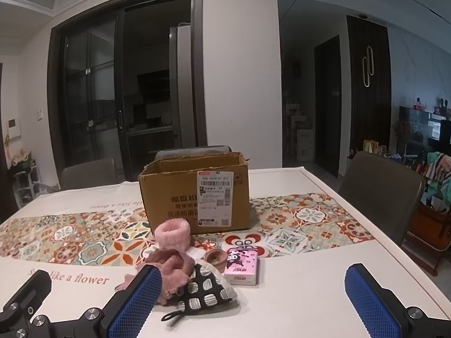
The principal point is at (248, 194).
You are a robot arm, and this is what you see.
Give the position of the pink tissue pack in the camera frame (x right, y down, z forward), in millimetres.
-19, 109, 337

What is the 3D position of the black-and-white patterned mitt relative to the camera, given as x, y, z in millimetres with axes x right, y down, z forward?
-61, 123, 286

